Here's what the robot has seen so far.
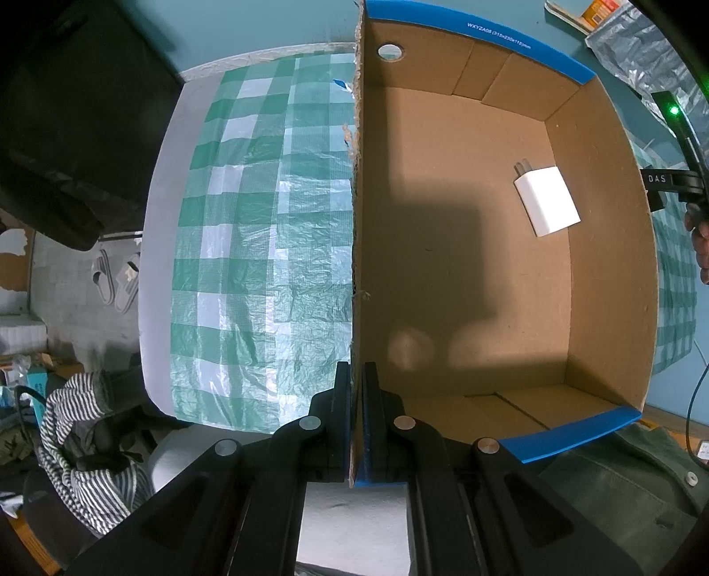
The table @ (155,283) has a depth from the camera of 21.2 cm.
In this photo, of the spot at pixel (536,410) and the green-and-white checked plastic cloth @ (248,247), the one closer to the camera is the spot at pixel (536,410).
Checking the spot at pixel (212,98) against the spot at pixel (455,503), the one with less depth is the spot at pixel (455,503).
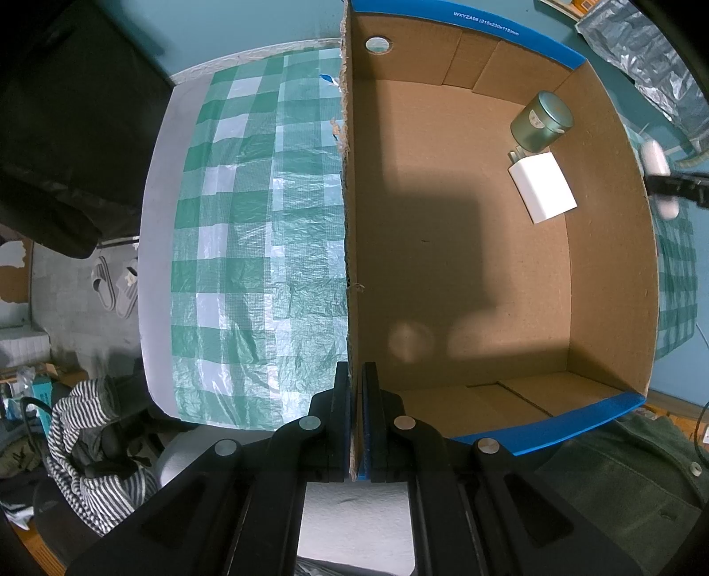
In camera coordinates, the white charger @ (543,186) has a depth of 18.0 cm.
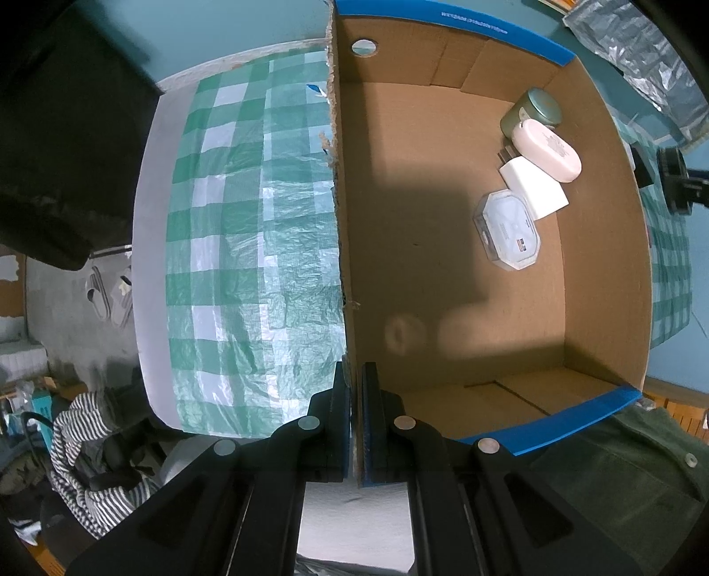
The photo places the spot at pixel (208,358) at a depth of 21.2 cm.
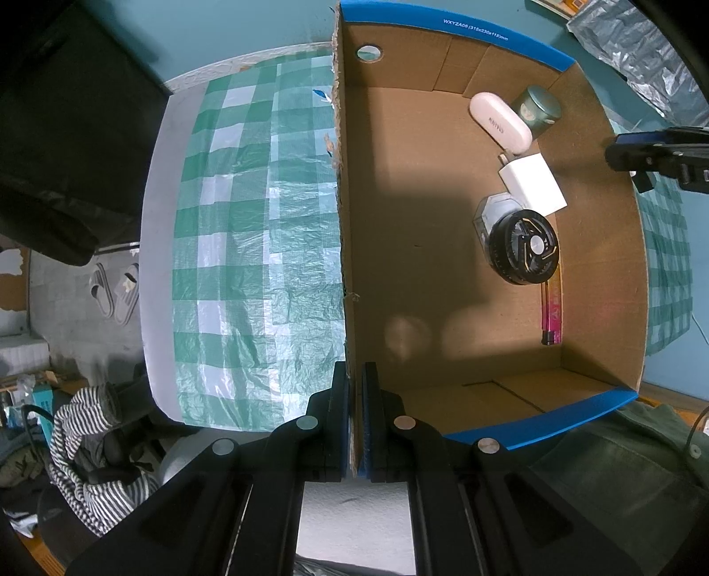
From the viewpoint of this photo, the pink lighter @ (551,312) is 21.1 cm away.
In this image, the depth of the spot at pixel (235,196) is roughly 21.9 cm.
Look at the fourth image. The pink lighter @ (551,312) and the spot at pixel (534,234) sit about 9.0 cm from each other.
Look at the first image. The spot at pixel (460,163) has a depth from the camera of 21.1 cm.
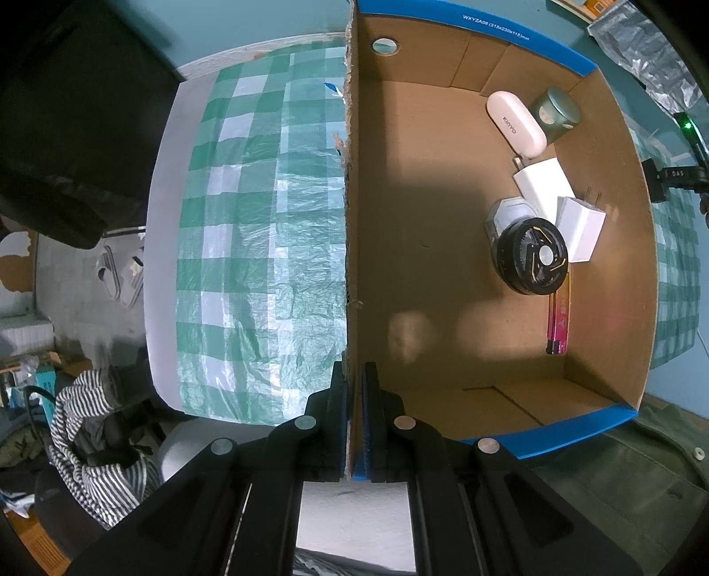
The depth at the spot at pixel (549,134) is 17.6 cm.
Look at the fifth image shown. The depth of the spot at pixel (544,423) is 13.3 cm.
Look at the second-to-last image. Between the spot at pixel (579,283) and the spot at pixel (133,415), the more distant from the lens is the spot at pixel (133,415).
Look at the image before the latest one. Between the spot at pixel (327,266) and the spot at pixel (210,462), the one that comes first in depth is the spot at pixel (210,462).
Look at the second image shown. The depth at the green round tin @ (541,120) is 15.9 cm.
